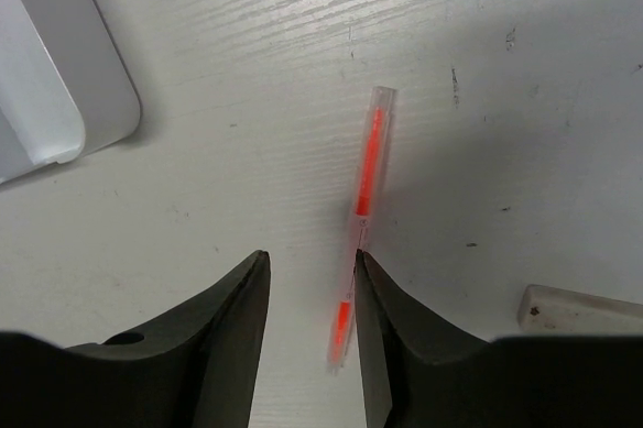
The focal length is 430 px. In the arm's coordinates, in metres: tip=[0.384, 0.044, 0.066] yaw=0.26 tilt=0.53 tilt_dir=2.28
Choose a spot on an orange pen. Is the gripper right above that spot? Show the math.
Orange pen: pixel (362, 186)
Where the gripper would land: (345, 205)
Offset right in the picture ≈ 0.008 m
Offset up in the picture ≈ 0.010 m
Picture right, in the arm's axes = (cos(yaw), sin(yaw)) = (cos(0.26), sin(0.26)) = (0.966, 0.257)
Picture up, in the arm's axes = (-sin(yaw), cos(yaw)) = (-0.257, 0.966)
Move = offset right × picture right + offset up × picture up = 0.008 × (0.966, 0.257) + 0.010 × (-0.257, 0.966) = (0.005, 0.012) m
Target = tip + move = (0.384, 0.044) + (0.005, 0.012) = (0.389, 0.056) m
Distance to move = √(0.005² + 0.012²) = 0.013 m
Lined up (within 0.02 m)? 0.013 < 0.02, so yes
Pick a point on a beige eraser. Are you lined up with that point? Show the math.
Beige eraser: pixel (594, 313)
Where the gripper would land: (345, 205)
Offset right in the picture ≈ 0.109 m
Offset up in the picture ≈ -0.033 m
Picture right, in the arm's axes = (cos(yaw), sin(yaw)) = (cos(0.26), sin(0.26)) = (0.966, 0.257)
Picture up, in the arm's axes = (-sin(yaw), cos(yaw)) = (-0.257, 0.966)
Move = offset right × picture right + offset up × picture up = 0.109 × (0.966, 0.257) + (-0.033) × (-0.257, 0.966) = (0.114, -0.004) m
Target = tip + move = (0.384, 0.044) + (0.114, -0.004) = (0.498, 0.040) m
Distance to move = √(0.114² + (-0.004)²) = 0.114 m
Lined up (within 0.02 m)? 0.114 ≥ 0.02, so no
